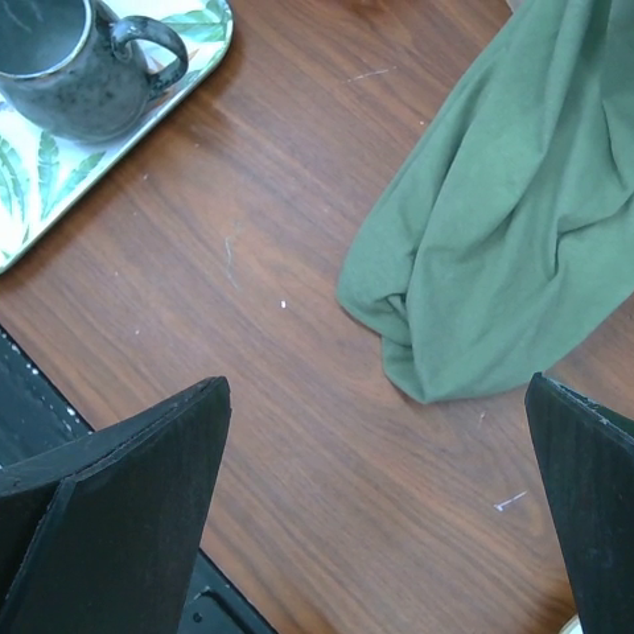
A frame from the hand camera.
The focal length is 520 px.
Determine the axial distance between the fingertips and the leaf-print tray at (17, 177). Around 26.3 centimetres to go.
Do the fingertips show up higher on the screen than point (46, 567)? Yep.
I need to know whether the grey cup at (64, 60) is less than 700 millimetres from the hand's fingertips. Yep.
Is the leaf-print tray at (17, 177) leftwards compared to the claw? Yep.
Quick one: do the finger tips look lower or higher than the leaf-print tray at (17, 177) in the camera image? In the camera image, the finger tips appear lower than the leaf-print tray at (17, 177).
